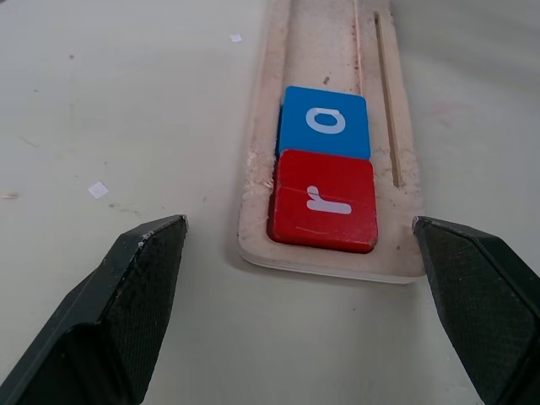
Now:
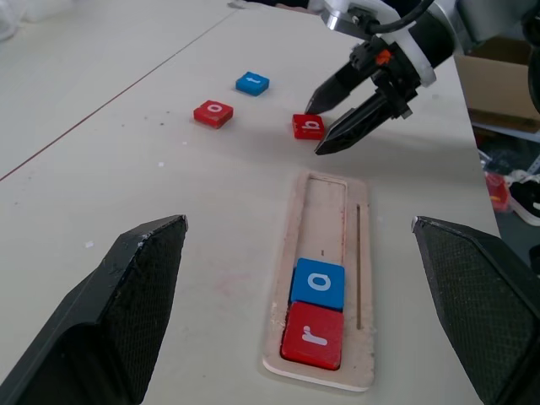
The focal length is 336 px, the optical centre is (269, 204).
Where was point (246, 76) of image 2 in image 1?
out of view
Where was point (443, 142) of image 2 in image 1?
out of view
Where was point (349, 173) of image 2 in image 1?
out of view
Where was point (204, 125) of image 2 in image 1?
out of view
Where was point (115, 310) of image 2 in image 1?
on the gripper
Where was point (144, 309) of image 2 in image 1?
on the gripper
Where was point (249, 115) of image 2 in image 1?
out of view
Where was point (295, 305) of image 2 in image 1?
moved
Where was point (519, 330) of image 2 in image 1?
on the gripper
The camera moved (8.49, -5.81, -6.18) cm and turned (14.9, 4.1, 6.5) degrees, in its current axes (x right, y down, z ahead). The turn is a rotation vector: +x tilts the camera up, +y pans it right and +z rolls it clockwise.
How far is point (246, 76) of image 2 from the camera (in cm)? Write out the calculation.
Match in image 1: out of view, so can't triangulate
Estimated depth ~ 39.2 cm
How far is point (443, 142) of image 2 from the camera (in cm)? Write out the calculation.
Match in image 1: out of view, so can't triangulate
Estimated depth ~ 35.3 cm
